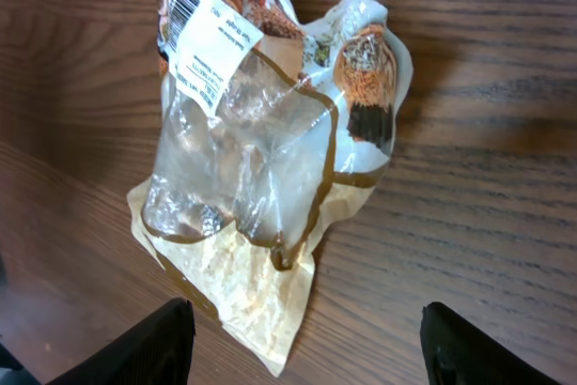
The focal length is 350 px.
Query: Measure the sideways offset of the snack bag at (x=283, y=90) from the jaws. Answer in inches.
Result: left: 0.5 in
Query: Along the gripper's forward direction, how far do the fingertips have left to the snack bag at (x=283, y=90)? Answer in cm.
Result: 6.2 cm
